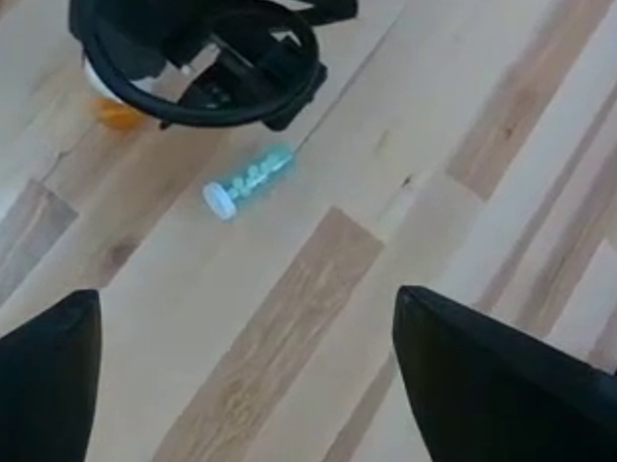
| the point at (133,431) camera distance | 0.391 m. |
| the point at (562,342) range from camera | 0.496 m. |
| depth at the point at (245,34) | 0.319 m. |
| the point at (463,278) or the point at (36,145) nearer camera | The point at (36,145). |
